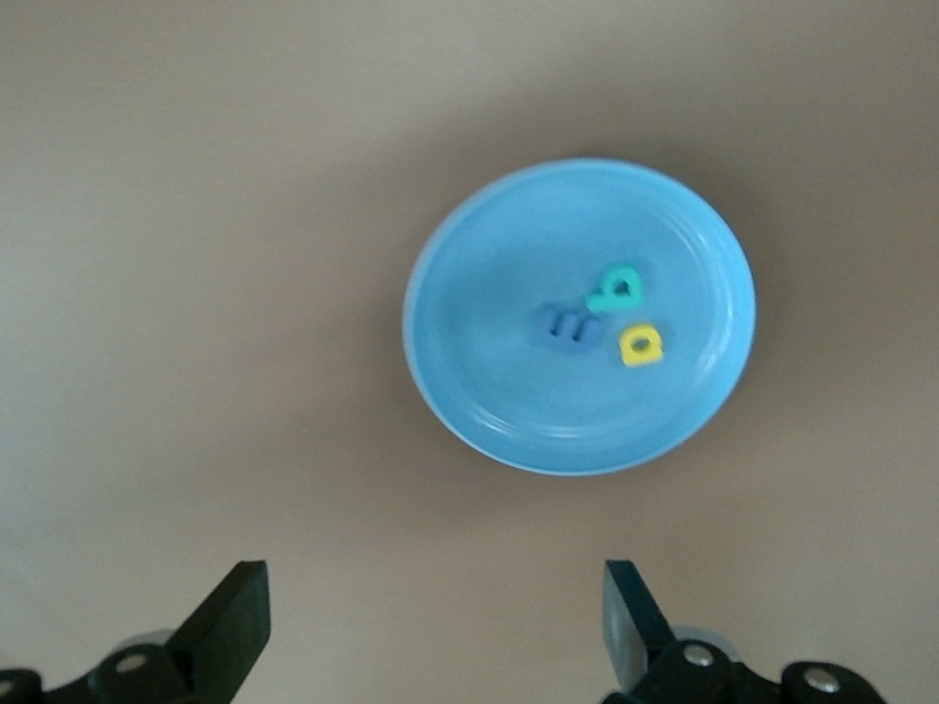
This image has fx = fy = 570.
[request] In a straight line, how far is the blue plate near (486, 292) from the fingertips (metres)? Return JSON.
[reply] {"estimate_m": 0.199}
